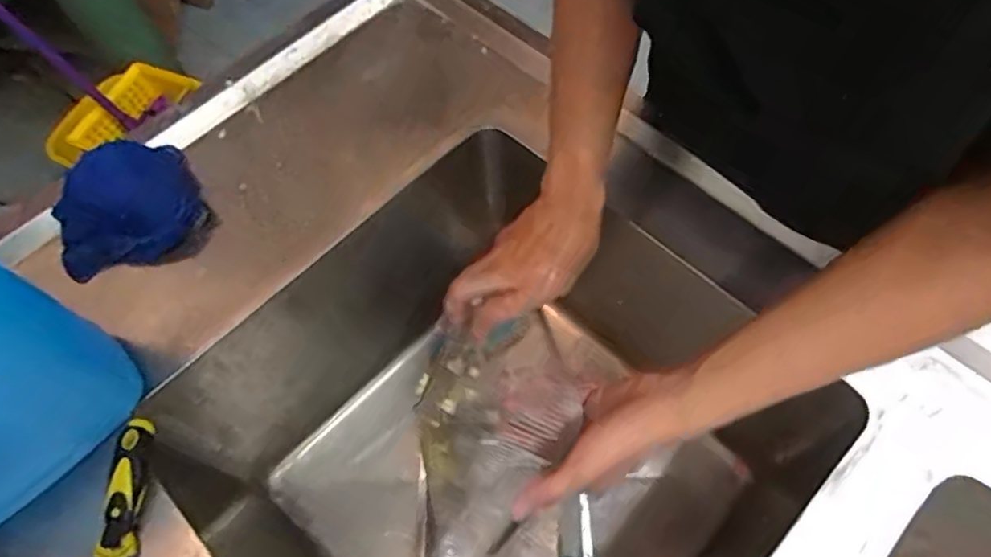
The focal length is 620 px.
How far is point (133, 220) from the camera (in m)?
0.577
